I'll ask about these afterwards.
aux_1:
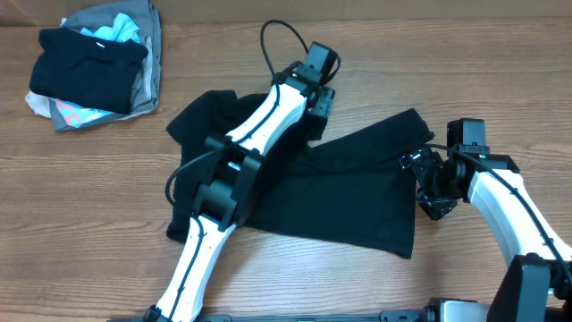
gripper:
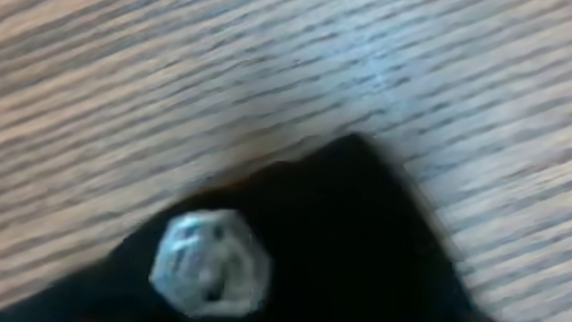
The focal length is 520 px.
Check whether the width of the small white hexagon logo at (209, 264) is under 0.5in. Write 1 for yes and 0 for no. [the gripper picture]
0
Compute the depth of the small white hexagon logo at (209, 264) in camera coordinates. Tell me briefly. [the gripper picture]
Roughly 3.9in from the viewpoint.
